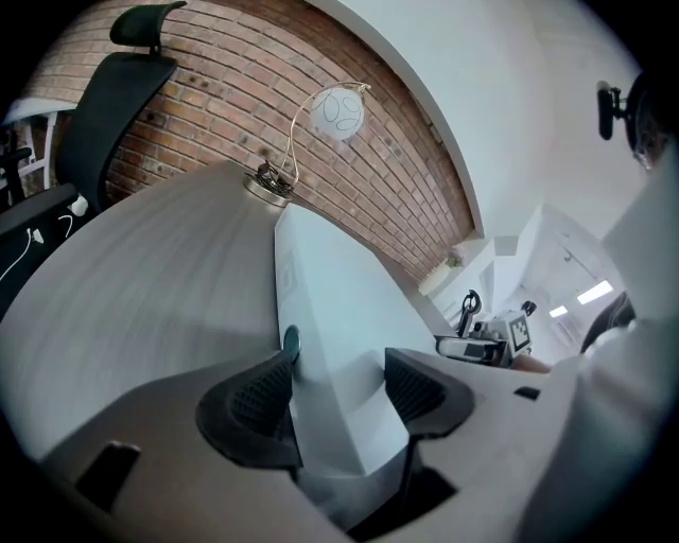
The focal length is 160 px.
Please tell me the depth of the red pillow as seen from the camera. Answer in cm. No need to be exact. No red pillow visible
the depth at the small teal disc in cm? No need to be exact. 10
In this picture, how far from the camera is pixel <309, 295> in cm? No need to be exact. 11
